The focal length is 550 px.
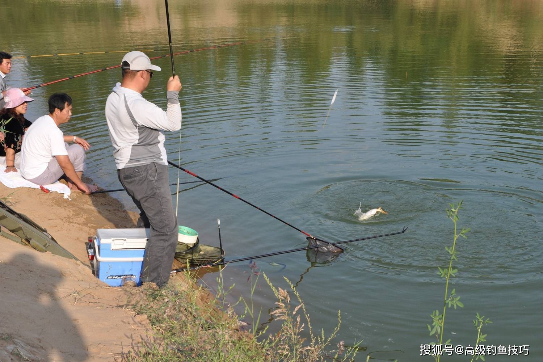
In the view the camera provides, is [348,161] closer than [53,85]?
Yes

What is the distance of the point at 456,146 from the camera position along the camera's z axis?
394 inches

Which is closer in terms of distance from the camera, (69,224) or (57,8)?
(69,224)

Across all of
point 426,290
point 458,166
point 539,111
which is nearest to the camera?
point 426,290

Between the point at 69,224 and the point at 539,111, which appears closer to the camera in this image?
the point at 69,224

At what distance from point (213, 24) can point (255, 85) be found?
687 inches

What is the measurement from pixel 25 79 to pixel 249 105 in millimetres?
7820

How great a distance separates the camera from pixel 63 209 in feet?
22.0

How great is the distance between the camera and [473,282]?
559cm

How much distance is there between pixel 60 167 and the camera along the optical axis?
23.4 ft

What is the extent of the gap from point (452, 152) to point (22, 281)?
294 inches

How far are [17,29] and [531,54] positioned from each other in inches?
1050

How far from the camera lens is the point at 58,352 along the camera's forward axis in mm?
3494

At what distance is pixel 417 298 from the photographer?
17.7ft

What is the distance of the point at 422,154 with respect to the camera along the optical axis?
9680 millimetres

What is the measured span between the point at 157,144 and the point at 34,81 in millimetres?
13742

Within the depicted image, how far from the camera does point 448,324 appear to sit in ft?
16.4

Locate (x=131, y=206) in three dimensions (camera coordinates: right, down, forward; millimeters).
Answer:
(-2018, 373, 7984)

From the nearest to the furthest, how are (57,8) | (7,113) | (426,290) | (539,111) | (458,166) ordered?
(426,290) → (7,113) → (458,166) → (539,111) → (57,8)

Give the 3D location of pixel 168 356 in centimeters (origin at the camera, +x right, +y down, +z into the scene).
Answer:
(-66, 112, 355)

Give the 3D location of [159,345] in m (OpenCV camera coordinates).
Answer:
(-0.78, 1.14, 3.84)

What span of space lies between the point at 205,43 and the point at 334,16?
1201cm

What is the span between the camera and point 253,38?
25.8 meters
